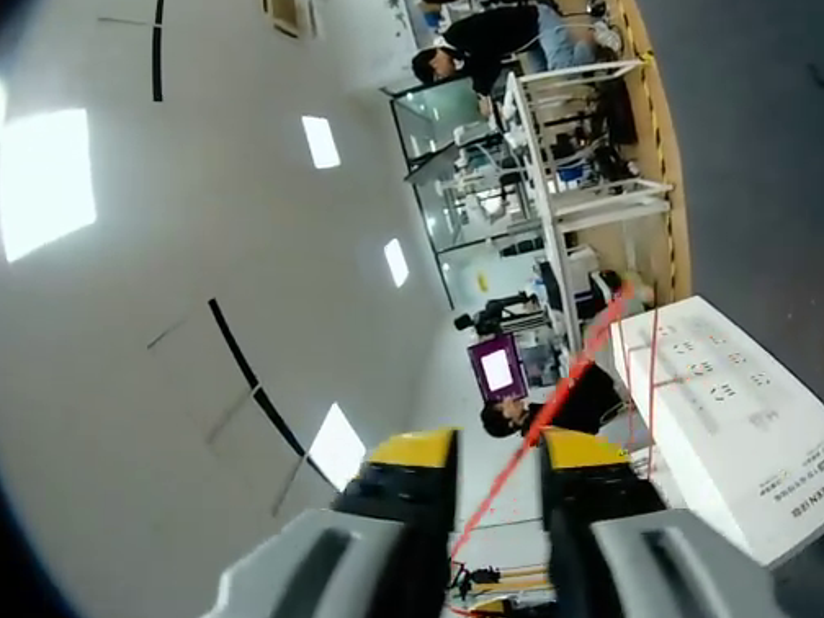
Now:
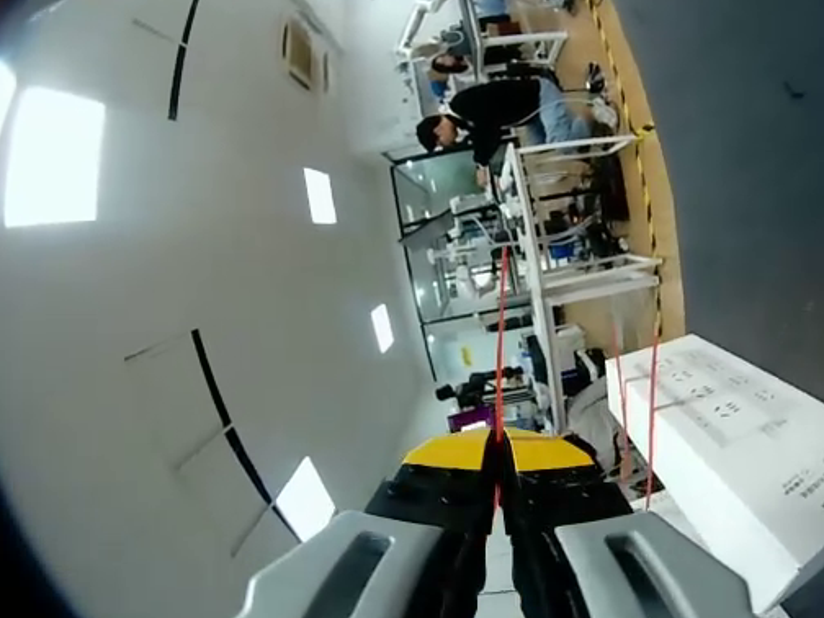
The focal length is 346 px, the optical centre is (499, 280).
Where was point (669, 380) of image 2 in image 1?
[670, 351]
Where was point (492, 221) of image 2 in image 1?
[498, 147]
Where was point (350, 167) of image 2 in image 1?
[348, 106]
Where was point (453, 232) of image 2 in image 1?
[460, 163]
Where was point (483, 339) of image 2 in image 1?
[497, 264]
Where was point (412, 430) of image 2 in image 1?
[433, 362]
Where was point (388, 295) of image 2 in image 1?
[399, 228]
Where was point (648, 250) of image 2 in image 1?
[658, 175]
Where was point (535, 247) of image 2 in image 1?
[543, 174]
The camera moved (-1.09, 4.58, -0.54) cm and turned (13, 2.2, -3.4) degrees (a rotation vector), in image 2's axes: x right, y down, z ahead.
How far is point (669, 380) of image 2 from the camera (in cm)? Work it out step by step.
Match in image 1: (670, 351)
Lens distortion: too large to triangulate
Depth ≈ 26.0 cm
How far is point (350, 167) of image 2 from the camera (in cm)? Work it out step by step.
Match in image 1: (348, 106)
Lens distortion: too large to triangulate
Depth ≈ 422.4 cm
